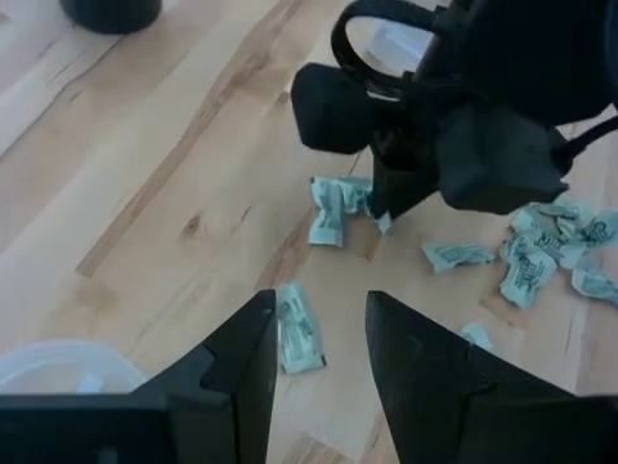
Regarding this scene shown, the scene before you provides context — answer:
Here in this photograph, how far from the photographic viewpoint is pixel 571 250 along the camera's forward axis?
362 mm

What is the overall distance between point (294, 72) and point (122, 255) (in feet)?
0.731

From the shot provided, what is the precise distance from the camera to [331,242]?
0.311 metres

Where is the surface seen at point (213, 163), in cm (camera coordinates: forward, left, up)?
(32.1, 7.5, 5.4)

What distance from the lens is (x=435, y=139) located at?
0.766 feet

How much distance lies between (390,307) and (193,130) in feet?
0.908

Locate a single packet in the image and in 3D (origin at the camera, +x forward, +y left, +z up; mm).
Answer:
(298, 328), at (279, 8, -64)

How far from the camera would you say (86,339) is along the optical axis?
0.248m

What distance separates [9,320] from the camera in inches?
9.50

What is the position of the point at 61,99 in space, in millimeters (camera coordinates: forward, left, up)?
(312, 193, 103)

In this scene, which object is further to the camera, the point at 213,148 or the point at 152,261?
the point at 213,148

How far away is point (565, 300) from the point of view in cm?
34.5

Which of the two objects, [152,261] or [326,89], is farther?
[152,261]

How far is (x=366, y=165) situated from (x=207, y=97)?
5.70 inches

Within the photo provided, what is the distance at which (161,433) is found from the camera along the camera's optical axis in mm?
35

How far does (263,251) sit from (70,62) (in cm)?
22.4

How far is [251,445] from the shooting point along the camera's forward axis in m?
0.070

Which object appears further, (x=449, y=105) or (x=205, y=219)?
(x=205, y=219)
